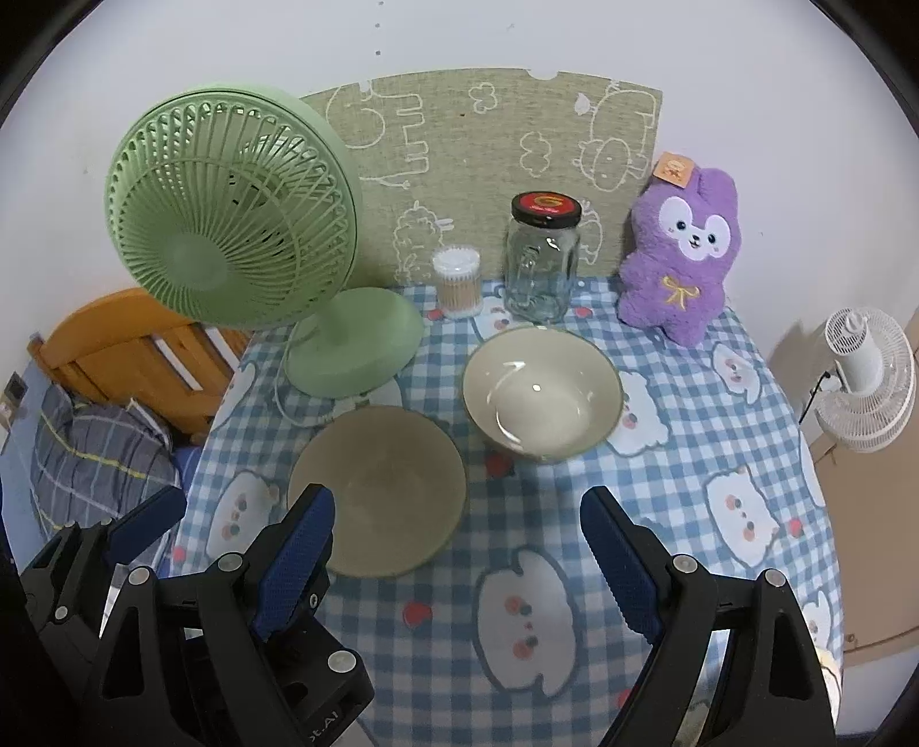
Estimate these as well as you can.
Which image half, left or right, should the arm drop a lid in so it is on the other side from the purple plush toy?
Left.

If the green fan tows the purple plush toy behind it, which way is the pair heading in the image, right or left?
Left.

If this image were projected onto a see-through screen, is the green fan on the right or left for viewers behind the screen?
Right.

